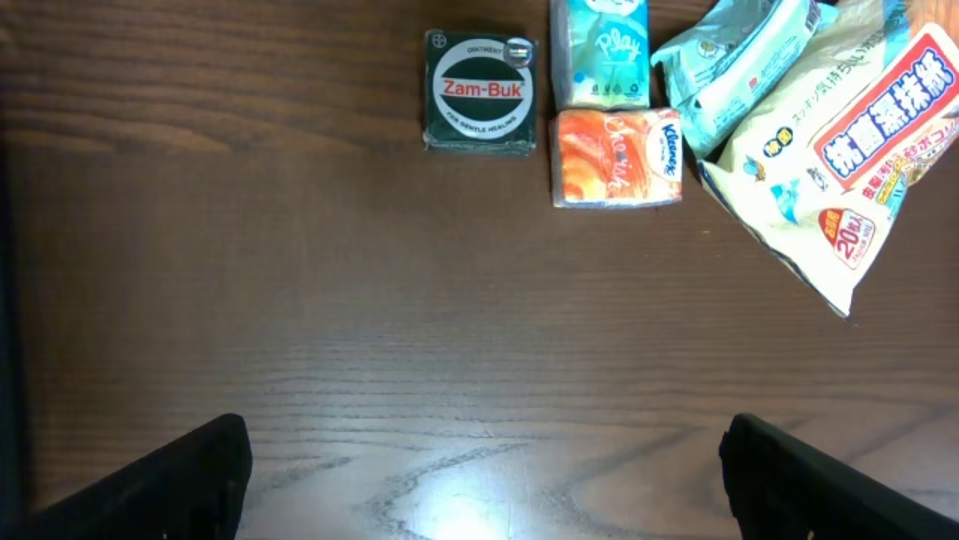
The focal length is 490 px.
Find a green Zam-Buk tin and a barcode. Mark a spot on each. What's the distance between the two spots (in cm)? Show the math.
Green Zam-Buk tin: at (481, 65), depth: about 27.0 cm
Barcode: at (811, 27), depth: about 27.9 cm
Difference in the image plane: about 19.3 cm
Depth difference = 27.9 - 27.0 = 0.9 cm
Straight-line distance = sqrt(difference in the image plane^2 + depth difference^2) = sqrt(19.3^2 + 0.9^2) = 19.3 cm
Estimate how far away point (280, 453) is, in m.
0.285
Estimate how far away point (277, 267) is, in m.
0.282
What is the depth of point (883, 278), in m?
0.333
